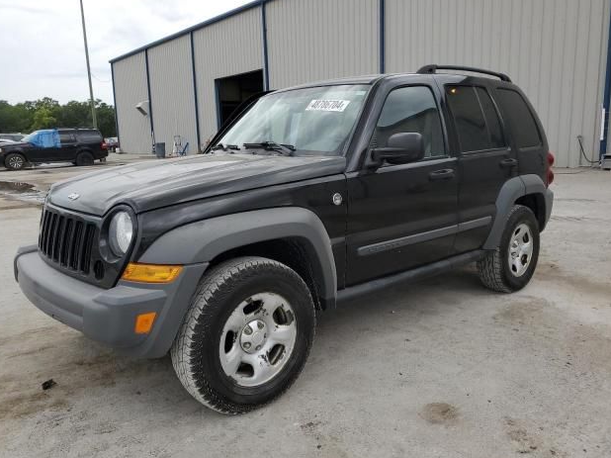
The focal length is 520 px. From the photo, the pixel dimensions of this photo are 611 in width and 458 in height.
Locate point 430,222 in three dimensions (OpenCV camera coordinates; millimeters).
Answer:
(846, -47, 3523)

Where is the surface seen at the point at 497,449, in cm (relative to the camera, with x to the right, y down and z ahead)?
(86, 99, 233)

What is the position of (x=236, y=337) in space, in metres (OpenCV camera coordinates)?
(-0.34, 0.54, 2.60)

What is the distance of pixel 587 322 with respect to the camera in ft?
12.2

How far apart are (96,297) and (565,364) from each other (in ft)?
8.68

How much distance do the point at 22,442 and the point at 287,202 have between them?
1.73 metres

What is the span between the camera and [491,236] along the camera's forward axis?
13.3ft

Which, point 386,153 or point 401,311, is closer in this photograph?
point 386,153

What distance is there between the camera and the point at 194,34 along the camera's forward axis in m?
25.3

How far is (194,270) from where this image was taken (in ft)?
7.85

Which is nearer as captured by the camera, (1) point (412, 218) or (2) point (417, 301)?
(1) point (412, 218)

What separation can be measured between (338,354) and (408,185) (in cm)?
117

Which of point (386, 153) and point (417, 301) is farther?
point (417, 301)

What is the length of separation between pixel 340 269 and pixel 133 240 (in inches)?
48.4

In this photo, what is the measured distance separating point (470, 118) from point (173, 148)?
25.5m

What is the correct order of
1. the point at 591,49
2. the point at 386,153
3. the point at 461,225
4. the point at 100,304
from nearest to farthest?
the point at 100,304 < the point at 386,153 < the point at 461,225 < the point at 591,49

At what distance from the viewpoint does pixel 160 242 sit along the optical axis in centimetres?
237

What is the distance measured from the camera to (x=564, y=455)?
2.27 m

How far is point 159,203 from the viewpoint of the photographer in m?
2.41

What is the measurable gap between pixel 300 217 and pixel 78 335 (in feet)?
6.72

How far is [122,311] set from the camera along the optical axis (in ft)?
7.44

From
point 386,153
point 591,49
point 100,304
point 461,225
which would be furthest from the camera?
point 591,49

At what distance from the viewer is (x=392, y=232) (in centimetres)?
328
